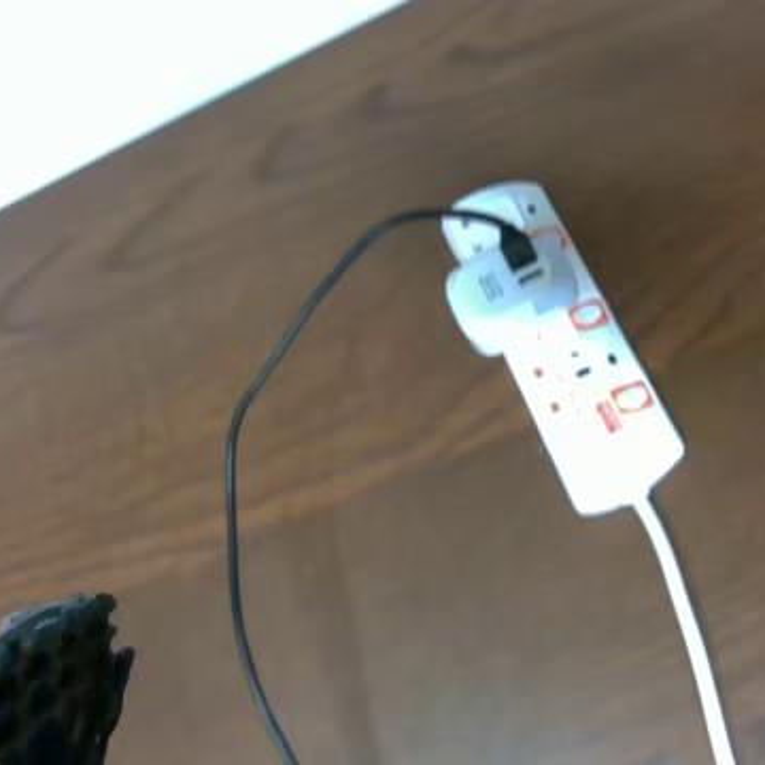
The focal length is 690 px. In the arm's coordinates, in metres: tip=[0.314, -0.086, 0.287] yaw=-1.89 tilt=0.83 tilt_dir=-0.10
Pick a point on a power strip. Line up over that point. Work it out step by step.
Power strip: pixel (608, 432)
Spot straight below the gripper: (564, 646)
Gap right in the picture ≈ 0.032 m
Gap up in the picture ≈ 0.107 m
Picture right, in the arm's axes = (cos(yaw), sin(yaw)) = (cos(-1.89), sin(-1.89)) = (-0.314, -0.949)
Picture up, in the arm's axes = (-sin(yaw), cos(yaw)) = (0.949, -0.314)
Move = gap right × picture right + gap up × picture up = 0.032 × (-0.314, -0.949) + 0.107 × (0.949, -0.314) = (0.091, -0.064) m
New position = tip + move = (0.314, -0.086) + (0.091, -0.064) = (0.405, -0.150) m
Length of the move = √(0.091² + (-0.064)²) = 0.111 m
Lined up before moving (within 0.02 m)? 0.111 ≥ 0.02, so no
